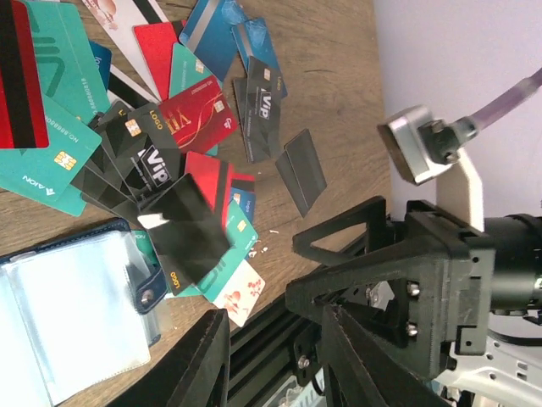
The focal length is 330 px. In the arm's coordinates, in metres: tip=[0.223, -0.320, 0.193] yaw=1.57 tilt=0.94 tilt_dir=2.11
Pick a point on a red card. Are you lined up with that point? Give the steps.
Red card: at (198, 114)
Spot straight below the gripper: (69, 264)
Gap right in the image ~ 0.106 m
Gap up in the image ~ 0.115 m
Image right, in the arm's axes = (cos(yaw), sin(yaw)) = (cos(1.57), sin(1.57)) = (0.001, 1.000)
Image up, in the arm's axes = (-sin(yaw), cos(yaw)) = (-1.000, 0.001)
Move = gap right * image right + gap up * image up = 0.106 * (0.001, 1.000) + 0.115 * (-1.000, 0.001) = (-0.115, 0.106) m
Goal = tip + move = (0.223, -0.320) + (-0.115, 0.106) = (0.108, -0.214) m
Distance to move = sqrt((-0.115)**2 + 0.106**2) = 0.156 m
Lined up (within 0.02 m)? 0.156 >= 0.02, so no
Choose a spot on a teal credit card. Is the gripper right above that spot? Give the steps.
Teal credit card: at (70, 80)
Spot straight below the gripper: (69, 264)
Gap right in the image ~ 0.004 m
Gap up in the image ~ 0.119 m
Image right, in the arm's axes = (cos(yaw), sin(yaw)) = (cos(1.57), sin(1.57)) = (0.001, 1.000)
Image up, in the arm's axes = (-sin(yaw), cos(yaw)) = (-1.000, 0.001)
Move = gap right * image right + gap up * image up = 0.004 * (0.001, 1.000) + 0.119 * (-1.000, 0.001) = (-0.119, 0.004) m
Goal = tip + move = (0.223, -0.320) + (-0.119, 0.004) = (0.104, -0.316) m
Distance to move = sqrt((-0.119)**2 + 0.004**2) = 0.119 m
Lined up (within 0.02 m)? 0.119 >= 0.02, so no
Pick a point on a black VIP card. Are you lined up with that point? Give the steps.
Black VIP card: at (264, 82)
Spot straight below the gripper: (69, 264)
Gap right in the image ~ 0.192 m
Gap up in the image ~ 0.167 m
Image right, in the arm's axes = (cos(yaw), sin(yaw)) = (cos(1.57), sin(1.57)) = (0.001, 1.000)
Image up, in the arm's axes = (-sin(yaw), cos(yaw)) = (-1.000, 0.001)
Move = gap right * image right + gap up * image up = 0.192 * (0.001, 1.000) + 0.167 * (-1.000, 0.001) = (-0.167, 0.192) m
Goal = tip + move = (0.223, -0.320) + (-0.167, 0.192) = (0.056, -0.128) m
Distance to move = sqrt((-0.167)**2 + 0.192**2) = 0.254 m
Lined up (within 0.02 m)? 0.254 >= 0.02, so no
